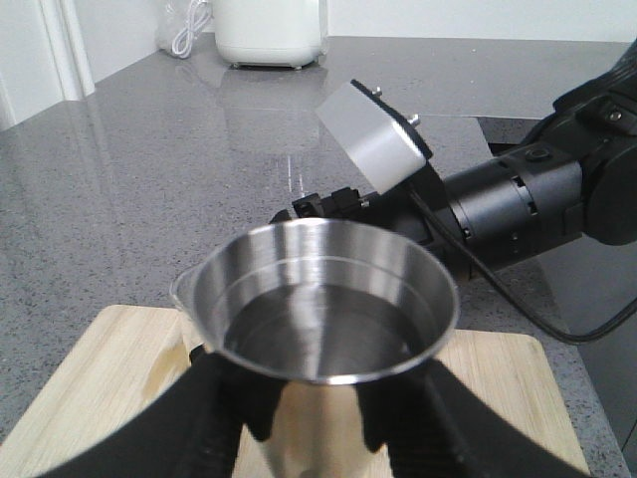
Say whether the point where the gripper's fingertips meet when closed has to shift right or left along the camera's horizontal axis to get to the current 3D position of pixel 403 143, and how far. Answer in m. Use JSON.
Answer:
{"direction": "right", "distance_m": 0.036}

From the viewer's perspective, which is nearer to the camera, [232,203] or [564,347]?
[564,347]

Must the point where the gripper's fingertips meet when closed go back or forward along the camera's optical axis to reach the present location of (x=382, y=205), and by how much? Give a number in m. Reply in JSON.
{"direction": "forward", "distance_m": 0.135}

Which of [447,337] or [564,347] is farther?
[564,347]

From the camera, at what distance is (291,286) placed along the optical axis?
11.0 cm

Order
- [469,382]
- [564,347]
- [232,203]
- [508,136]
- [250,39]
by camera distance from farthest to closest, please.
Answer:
[250,39] → [508,136] → [232,203] → [564,347] → [469,382]

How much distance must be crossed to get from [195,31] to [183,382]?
1.079 meters

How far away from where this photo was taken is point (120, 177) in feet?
1.750

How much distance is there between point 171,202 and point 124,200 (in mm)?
47

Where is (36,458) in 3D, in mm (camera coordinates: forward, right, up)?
(232, -133, -112)

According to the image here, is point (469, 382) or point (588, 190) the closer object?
point (588, 190)

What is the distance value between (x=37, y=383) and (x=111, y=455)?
27.5cm

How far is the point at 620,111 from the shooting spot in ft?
0.792

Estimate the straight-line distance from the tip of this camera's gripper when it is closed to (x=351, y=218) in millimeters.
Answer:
139

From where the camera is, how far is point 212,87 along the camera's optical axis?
0.834 meters

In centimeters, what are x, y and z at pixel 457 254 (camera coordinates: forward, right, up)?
(23.9, 6.7, -1.7)

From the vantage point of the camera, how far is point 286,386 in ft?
0.243

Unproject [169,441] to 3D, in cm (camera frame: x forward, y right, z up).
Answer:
(6.8, -2.0, -3.0)

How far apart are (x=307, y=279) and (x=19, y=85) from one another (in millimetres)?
720

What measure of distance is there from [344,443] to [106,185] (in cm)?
49.3

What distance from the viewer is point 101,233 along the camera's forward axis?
0.436m

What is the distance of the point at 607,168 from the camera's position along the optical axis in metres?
0.233

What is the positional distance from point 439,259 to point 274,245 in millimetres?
150

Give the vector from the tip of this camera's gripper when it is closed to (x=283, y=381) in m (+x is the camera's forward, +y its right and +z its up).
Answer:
(-0.043, -0.005, 0.009)

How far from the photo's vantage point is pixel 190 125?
675mm

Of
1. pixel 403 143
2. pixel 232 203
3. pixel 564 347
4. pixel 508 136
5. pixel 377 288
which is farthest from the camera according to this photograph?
pixel 508 136

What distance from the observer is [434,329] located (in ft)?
0.304
